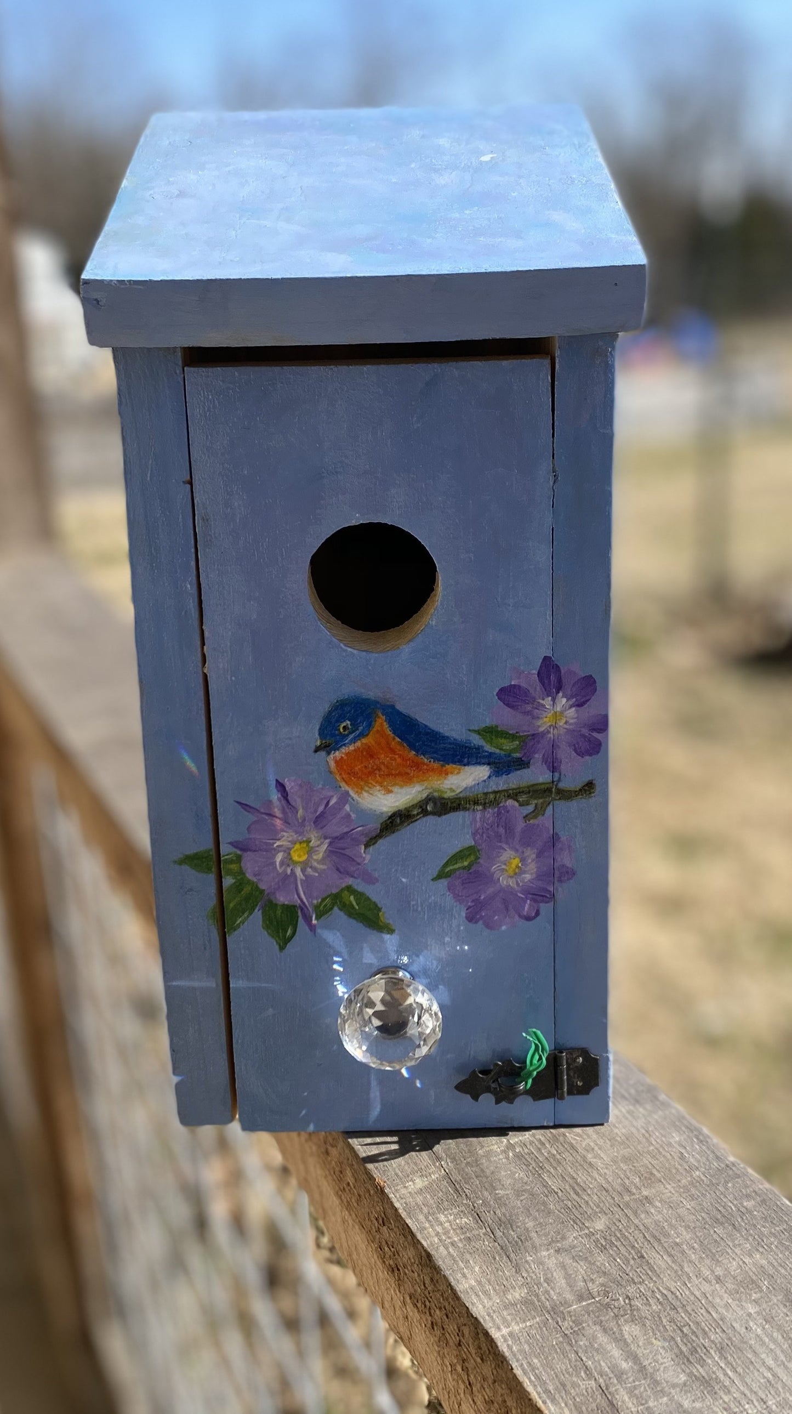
The black metal latch plate seen at (542, 1085) is how far from the slanted roof panel seen at (364, 228)?

255 millimetres

Point (324, 1038) is how far from point (343, 714)?

103 millimetres

Point (269, 538) is how far from point (138, 211)?

101 millimetres

How much distance separates the camera from the black metal latch plate?

576 millimetres

Need depth of the slanted roof panel seen at (364, 228) from the camera.

535 millimetres

